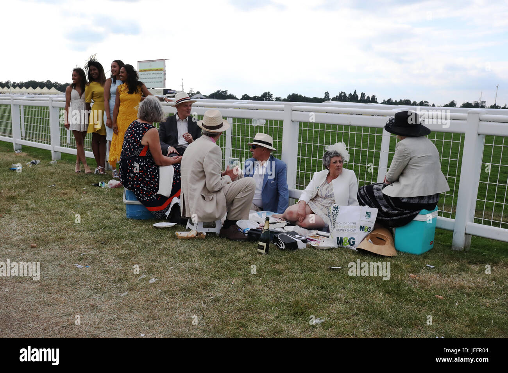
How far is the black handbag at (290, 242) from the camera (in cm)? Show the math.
Endpoints: (272, 240), (307, 241)
True size ≈ 37.6 cm
Apparent size = √((307 − 272)² + (241 − 240)²) = 35 px
Focal length ≈ 450 px
Depth = focal length × true size ÷ apparent size = 450 × 37.6 ÷ 35 = 483.4 cm
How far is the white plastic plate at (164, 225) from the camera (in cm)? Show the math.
Endpoints: (152, 225), (176, 224)
True size ≈ 29.6 cm
Apparent size = √((176 − 152)² + (225 − 224)²) = 24 px
Depth = focal length × true size ÷ apparent size = 450 × 29.6 ÷ 24 = 555.0 cm
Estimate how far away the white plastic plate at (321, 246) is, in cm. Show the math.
Endpoints: (310, 245), (332, 245)
True size ≈ 24.6 cm
Apparent size = 332 − 310 = 22 px
Depth = focal length × true size ÷ apparent size = 450 × 24.6 ÷ 22 = 503.2 cm
